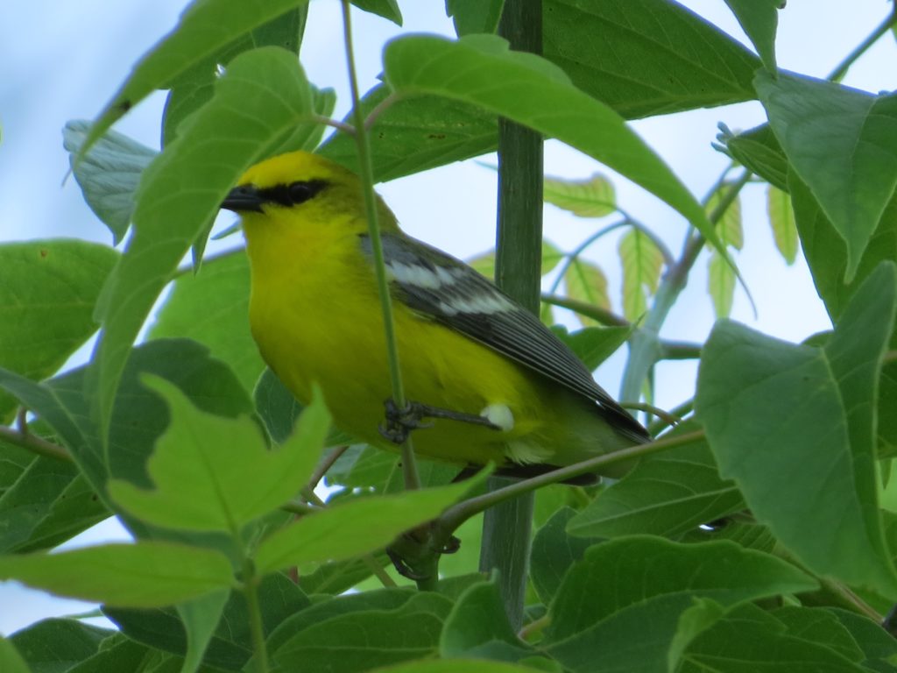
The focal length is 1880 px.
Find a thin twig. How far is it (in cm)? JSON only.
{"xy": [559, 477], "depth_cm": 41.3}
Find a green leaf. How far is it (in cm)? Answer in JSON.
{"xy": [193, 192], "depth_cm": 35.6}
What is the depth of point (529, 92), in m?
0.35
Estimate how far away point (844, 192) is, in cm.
39.5
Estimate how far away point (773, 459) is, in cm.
35.3
